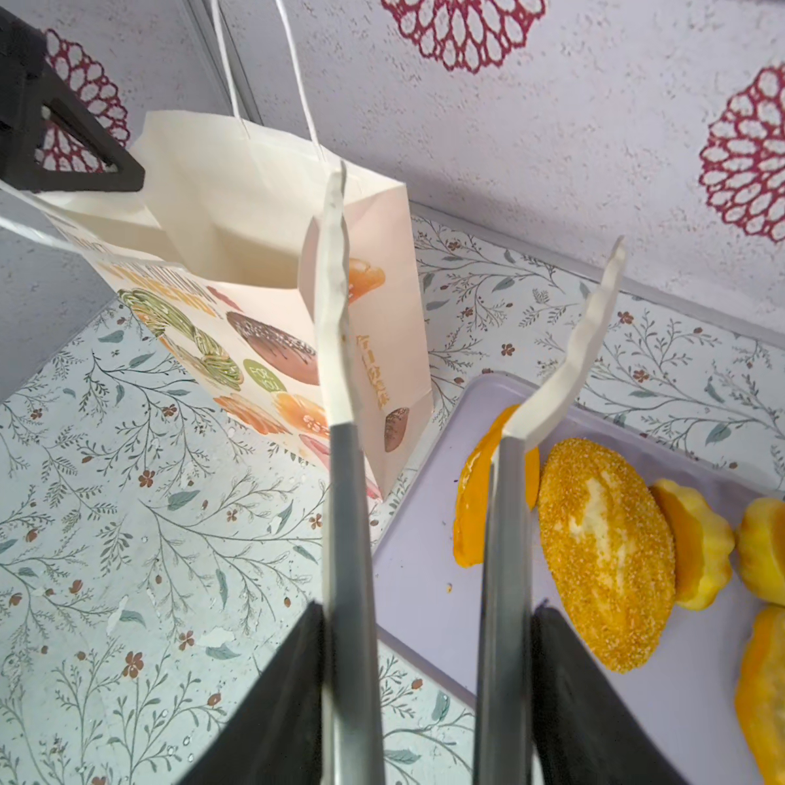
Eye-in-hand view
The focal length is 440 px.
Q: Checking alignment with the flat lilac tray seen at (694, 679): does the arm go left or right?
A: right
Q: How far to go forward till I'm level with the flat lilac tray seen at (694, 679)?
A: 15 centimeters
Q: Seen from my wrist camera, is the flat lilac tray seen at (694, 679) above or below my line, and how far?
A: down: 26 centimeters
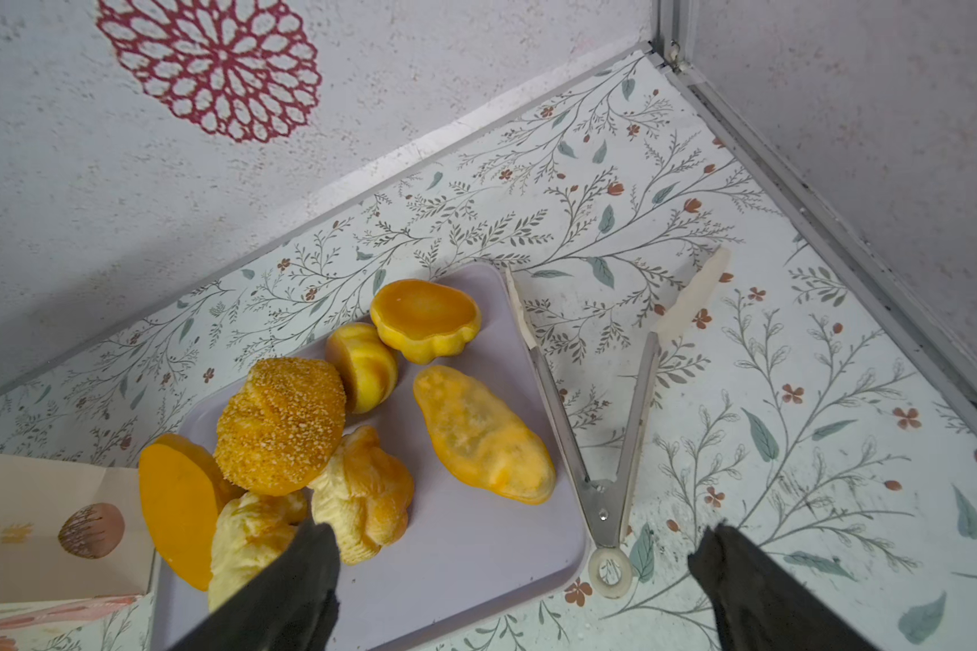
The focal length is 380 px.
Q: Checking alignment with the pale loaf seen at (251, 542): does the arm go left or right?
A: left
Q: How far to go forward till I'm level with the small round bun seen at (363, 367)?
A: 19 centimeters
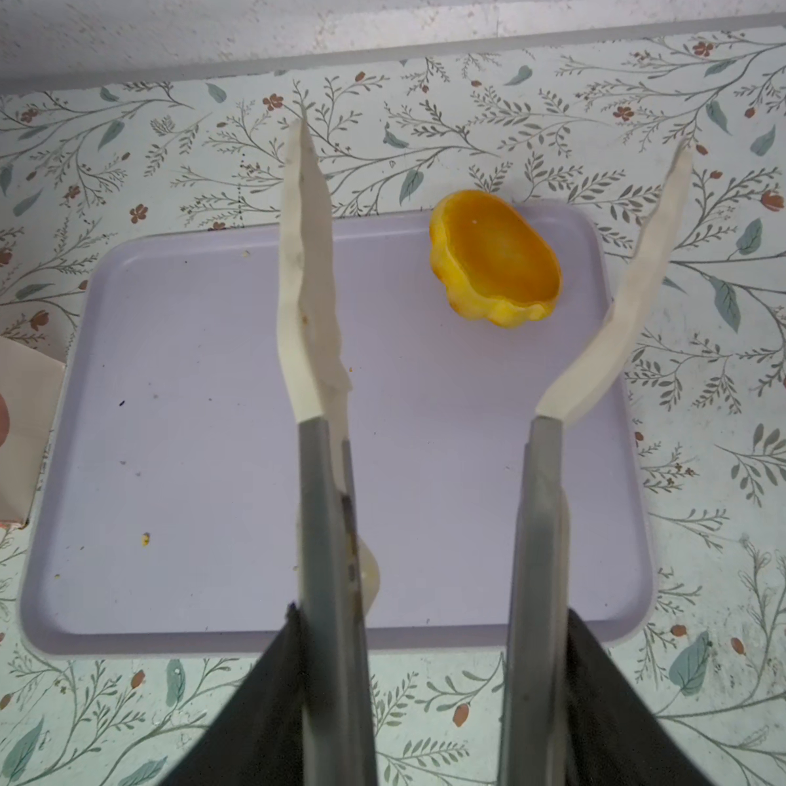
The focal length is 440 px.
Q: Checking alignment with the lilac tray seen at (192, 408): does the arm go left or right?
A: left
Q: How far to go forward till I'm level with the lilac tray seen at (192, 408)?
A: 21 centimeters
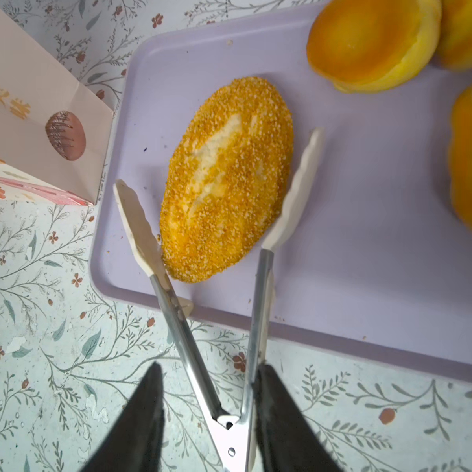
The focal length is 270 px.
Q: Checking alignment with the round bun seen at (368, 40): does the arm go left or right?
A: right
Q: How far to go forward till I'm level with the round bun seen at (368, 40)?
A: 14 centimeters
